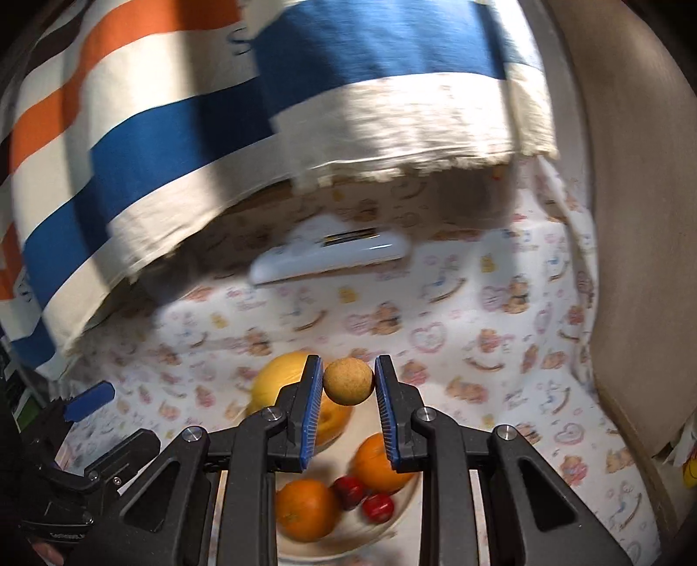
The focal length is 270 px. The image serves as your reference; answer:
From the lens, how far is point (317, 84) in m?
0.109

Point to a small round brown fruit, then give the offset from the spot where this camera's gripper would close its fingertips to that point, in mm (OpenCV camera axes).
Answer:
[348,382], offset (-1, 3, -14)

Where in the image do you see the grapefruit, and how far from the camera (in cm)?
(279,379), 19.7 cm

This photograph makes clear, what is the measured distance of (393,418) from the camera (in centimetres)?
8.0

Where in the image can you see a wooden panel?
(631,217)

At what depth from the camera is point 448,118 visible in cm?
11.5

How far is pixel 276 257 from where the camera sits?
8.80 inches

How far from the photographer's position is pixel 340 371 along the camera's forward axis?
11.9 cm

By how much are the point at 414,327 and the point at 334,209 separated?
0.170m

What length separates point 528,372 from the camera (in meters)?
0.232

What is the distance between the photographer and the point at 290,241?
299 millimetres

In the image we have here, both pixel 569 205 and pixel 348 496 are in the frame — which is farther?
pixel 569 205

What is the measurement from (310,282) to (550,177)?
257mm

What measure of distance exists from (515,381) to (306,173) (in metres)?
0.270

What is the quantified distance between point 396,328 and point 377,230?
0.324 ft

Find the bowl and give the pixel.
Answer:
(357, 527)

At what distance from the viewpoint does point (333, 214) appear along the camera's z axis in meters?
0.309

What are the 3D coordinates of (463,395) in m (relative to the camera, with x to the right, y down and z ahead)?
(0.121, 0.108, 0.250)

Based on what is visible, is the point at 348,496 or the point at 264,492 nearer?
the point at 264,492

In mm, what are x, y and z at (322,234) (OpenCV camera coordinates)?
(-29, -67, 292)

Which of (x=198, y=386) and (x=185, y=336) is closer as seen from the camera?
(x=185, y=336)
